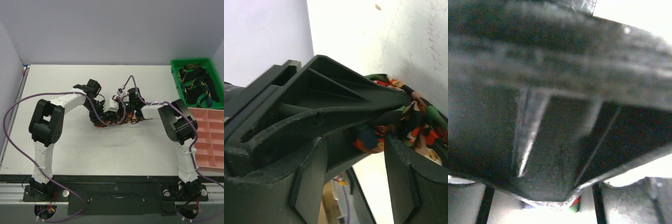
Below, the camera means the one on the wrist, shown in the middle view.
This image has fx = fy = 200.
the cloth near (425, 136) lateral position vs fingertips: Right by 1.9 in
